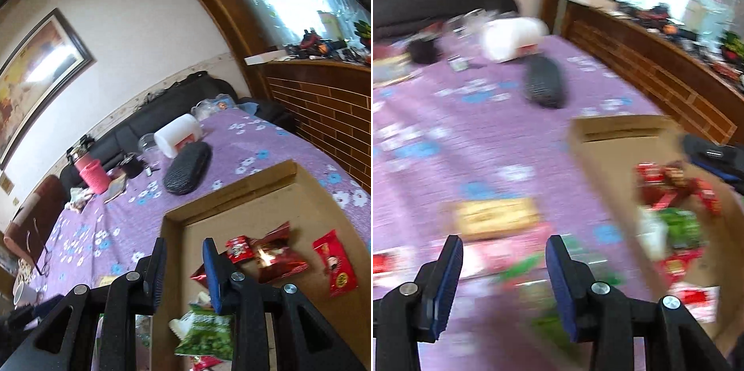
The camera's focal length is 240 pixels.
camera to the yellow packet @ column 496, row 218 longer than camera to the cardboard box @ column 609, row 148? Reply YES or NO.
NO
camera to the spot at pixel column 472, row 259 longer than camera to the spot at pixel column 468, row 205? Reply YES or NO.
NO
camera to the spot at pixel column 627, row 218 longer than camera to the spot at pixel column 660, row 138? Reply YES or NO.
NO
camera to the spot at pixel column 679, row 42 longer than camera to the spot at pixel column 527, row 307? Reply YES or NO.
YES
